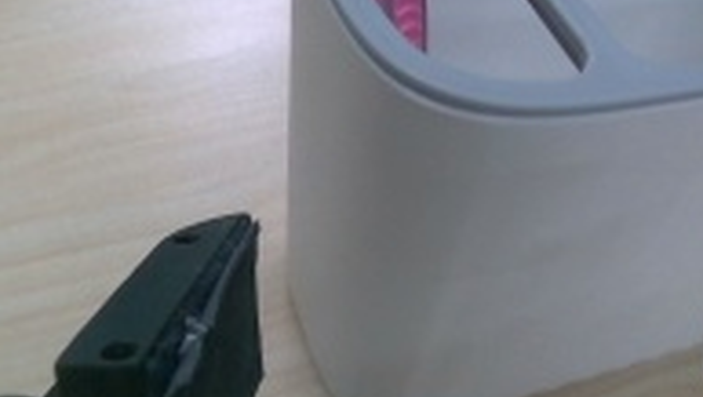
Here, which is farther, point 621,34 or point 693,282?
point 621,34

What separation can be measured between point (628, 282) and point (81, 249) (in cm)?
14.6

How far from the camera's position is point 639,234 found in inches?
5.82

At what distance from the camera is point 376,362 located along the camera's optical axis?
17.0cm

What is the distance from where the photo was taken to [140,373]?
2.72 inches

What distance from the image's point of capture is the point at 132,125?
256 mm

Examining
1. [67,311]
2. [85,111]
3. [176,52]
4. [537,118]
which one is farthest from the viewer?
[176,52]

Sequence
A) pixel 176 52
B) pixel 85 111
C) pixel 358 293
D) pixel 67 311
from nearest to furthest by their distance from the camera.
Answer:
pixel 358 293
pixel 67 311
pixel 85 111
pixel 176 52

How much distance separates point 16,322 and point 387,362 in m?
0.10

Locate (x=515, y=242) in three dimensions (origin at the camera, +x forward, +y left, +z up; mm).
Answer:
(136, -29, -8)

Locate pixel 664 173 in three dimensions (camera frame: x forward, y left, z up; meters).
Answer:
(0.132, -0.054, 0.004)

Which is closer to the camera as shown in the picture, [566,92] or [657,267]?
[566,92]

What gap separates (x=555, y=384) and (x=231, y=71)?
0.503ft

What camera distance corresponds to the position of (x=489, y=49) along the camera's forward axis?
18.1cm

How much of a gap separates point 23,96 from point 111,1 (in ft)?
0.18

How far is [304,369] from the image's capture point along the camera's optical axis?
0.674 feet

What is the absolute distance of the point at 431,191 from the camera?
12.4 centimetres

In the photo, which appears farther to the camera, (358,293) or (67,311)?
(67,311)

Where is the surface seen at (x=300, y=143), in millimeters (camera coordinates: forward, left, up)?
(166, 10, 11)

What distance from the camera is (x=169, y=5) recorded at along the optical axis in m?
0.30

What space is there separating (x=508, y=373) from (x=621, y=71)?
91mm

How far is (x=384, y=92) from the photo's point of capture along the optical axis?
0.378 feet
